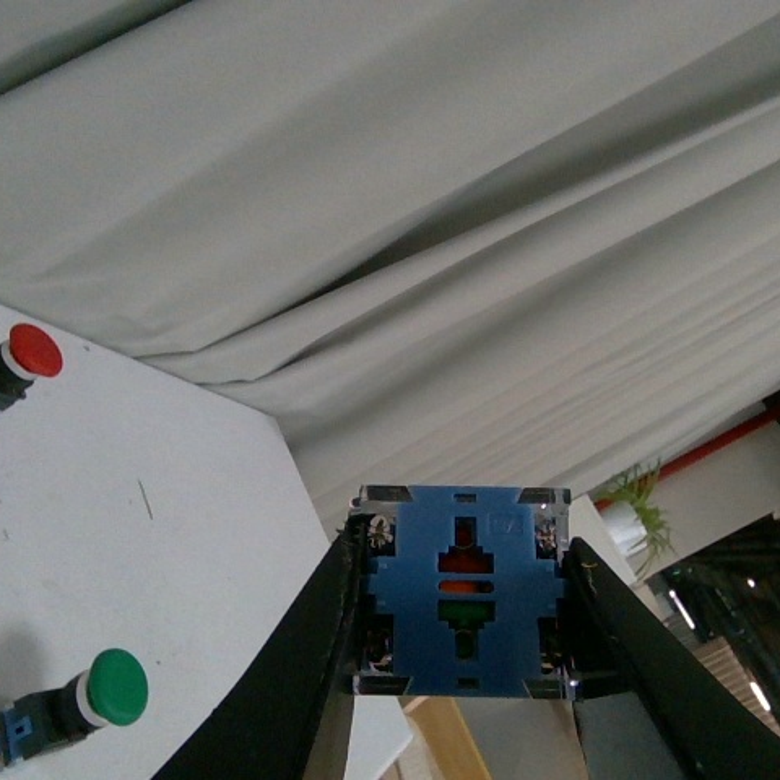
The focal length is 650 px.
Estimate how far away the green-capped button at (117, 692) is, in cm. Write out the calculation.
Actual size ≈ 3.6 cm
Endpoints: (117, 649), (117, 723)
Apparent size = 723 − 649 = 74 px
Depth = focal length × actual size ÷ apparent size = 650 × 3.6 ÷ 74 = 31.6 cm
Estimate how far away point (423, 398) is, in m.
0.96
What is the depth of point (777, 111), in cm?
66.1
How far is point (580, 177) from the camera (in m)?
0.65
